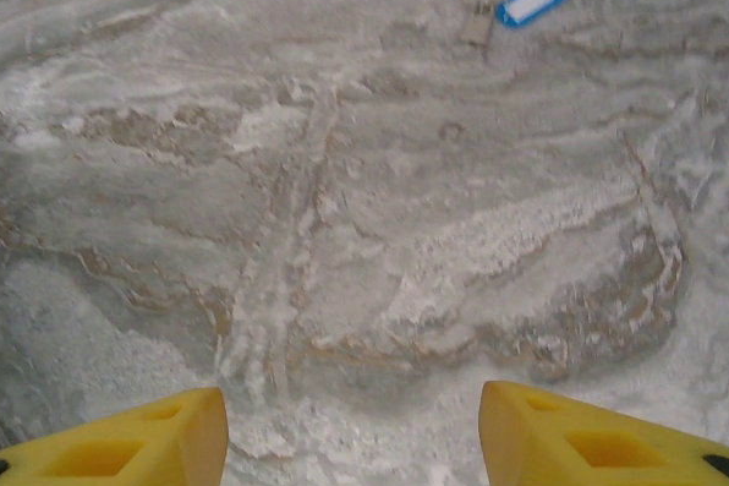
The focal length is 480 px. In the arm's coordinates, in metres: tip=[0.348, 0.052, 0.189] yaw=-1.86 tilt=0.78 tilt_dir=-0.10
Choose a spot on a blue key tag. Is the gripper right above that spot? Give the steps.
Blue key tag: pixel (532, 0)
Spot straight below the gripper: (414, 394)
Error right in the image ≈ 0.090 m
Error up in the image ≈ 0.233 m
Image right, in the arm's axes = (cos(yaw), sin(yaw)) = (cos(-1.86), sin(-1.86)) = (-0.285, -0.958)
Image up, in the arm's axes = (-sin(yaw), cos(yaw)) = (0.958, -0.285)
Move = error right · image right + error up · image up = 0.090 · (-0.285, -0.958) + 0.233 · (0.958, -0.285) = (0.198, -0.153) m
New position = tip + move = (0.348, 0.052) + (0.198, -0.153) = (0.546, -0.101) m
Length of the move = √(0.198² + (-0.153)²) = 0.250 m
Lined up (within 0.02 m)? 0.250 ≥ 0.02, so no
